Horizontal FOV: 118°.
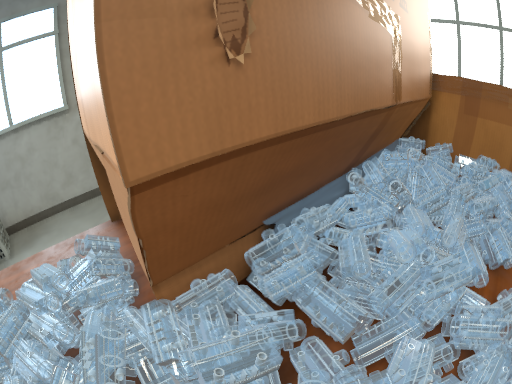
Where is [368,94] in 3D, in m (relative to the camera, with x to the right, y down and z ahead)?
(0.130, -0.112, 0.251)

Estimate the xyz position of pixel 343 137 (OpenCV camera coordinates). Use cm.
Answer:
(10.2, -6.4, 27.4)

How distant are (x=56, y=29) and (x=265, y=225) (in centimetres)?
299.0

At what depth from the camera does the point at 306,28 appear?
0.158 metres

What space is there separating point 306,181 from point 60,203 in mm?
2990

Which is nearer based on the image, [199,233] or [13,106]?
[199,233]

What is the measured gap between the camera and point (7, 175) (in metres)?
1.704

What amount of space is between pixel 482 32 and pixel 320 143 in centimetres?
319.8

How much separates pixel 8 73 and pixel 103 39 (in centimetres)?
300.9

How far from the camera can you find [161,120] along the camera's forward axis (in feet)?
0.371

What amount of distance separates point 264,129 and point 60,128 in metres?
2.893

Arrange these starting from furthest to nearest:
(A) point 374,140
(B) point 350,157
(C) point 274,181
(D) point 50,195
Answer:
(D) point 50,195 > (A) point 374,140 > (B) point 350,157 > (C) point 274,181

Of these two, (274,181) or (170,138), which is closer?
(170,138)

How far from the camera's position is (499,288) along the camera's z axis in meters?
0.235

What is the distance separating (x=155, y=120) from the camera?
0.111m

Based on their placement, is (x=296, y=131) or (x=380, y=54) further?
(x=380, y=54)

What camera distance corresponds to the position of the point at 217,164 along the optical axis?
6.02 inches

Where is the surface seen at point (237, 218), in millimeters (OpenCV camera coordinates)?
(-19, 27, 256)

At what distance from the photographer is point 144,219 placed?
0.470 ft

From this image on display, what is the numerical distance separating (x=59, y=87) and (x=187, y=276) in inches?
111.01

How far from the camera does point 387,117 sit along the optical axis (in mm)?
352

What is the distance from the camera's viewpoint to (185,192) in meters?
0.153

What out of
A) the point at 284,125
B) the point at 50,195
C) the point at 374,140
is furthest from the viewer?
the point at 50,195
